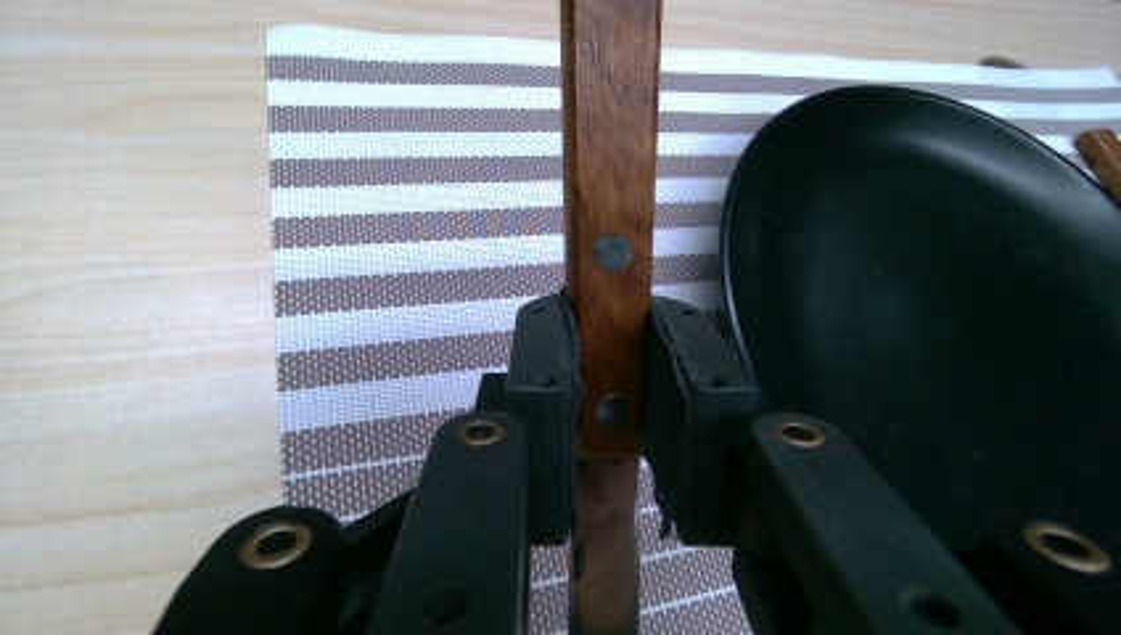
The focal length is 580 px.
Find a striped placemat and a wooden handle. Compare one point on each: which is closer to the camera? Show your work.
Striped placemat: pixel (413, 117), depth ≈ 20.5 cm
Wooden handle: pixel (609, 30), depth ≈ 8.6 cm
Comparison: 8.6 < 20.5
Closer: wooden handle
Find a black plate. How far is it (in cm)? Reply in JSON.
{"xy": [921, 239], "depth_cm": 22.5}
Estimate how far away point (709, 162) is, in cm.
22.9
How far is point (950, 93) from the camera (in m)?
0.288
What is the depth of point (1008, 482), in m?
0.191
